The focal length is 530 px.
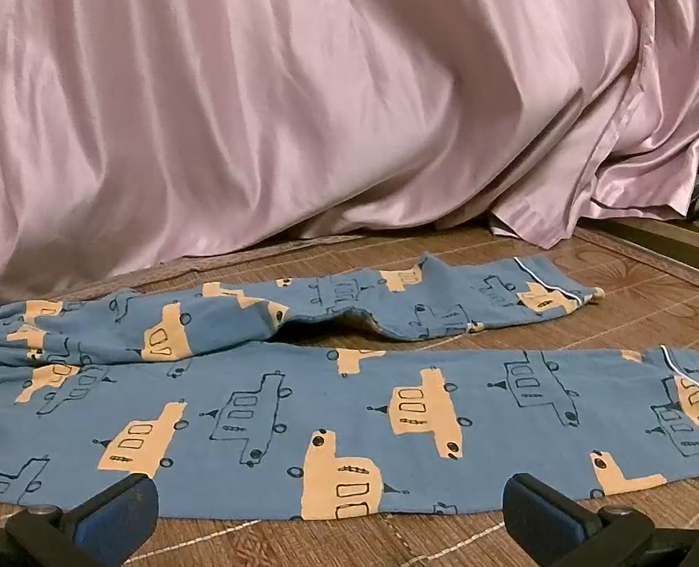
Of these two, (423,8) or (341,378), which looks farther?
(423,8)

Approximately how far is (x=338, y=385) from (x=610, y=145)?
1.747 ft

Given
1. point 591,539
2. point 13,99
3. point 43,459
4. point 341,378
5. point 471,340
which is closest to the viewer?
point 591,539

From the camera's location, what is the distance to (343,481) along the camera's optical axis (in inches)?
10.52

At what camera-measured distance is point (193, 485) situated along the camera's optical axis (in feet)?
0.87

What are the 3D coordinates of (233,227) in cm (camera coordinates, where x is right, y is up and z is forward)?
(-14.2, 7.0, 64.0)

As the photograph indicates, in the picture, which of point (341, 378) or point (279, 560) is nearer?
point (279, 560)

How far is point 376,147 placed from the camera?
621 millimetres

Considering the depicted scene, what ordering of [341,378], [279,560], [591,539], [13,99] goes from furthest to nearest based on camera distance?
[13,99] → [341,378] → [279,560] → [591,539]

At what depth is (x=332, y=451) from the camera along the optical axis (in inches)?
11.45

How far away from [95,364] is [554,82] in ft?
1.80

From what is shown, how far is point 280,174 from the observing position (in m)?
0.62

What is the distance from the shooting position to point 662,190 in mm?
634

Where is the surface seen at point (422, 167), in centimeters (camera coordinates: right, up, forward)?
(9.1, 14.7, 64.7)

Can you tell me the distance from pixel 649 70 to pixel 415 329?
21.83 inches

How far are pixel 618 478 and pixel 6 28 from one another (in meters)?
0.69

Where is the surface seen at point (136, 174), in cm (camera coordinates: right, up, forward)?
(-24.4, 13.2, 56.8)

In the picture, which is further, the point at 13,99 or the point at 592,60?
the point at 592,60

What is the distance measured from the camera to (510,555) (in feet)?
0.70

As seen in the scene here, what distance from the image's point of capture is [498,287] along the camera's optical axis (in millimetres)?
515

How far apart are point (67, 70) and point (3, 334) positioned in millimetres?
289

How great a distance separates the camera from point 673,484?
0.24m

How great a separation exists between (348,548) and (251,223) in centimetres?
47.3
